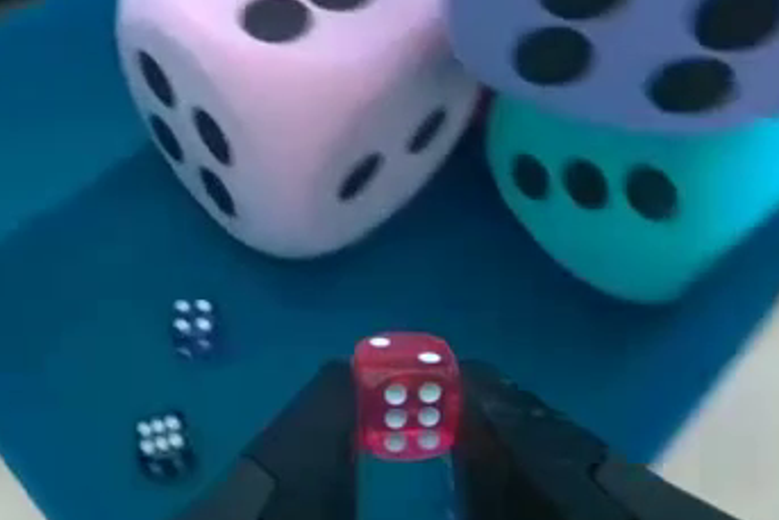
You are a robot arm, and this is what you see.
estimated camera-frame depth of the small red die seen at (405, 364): 10 cm.
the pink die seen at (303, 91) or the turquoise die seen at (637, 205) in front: The pink die.
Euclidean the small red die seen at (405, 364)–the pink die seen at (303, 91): 9 cm.
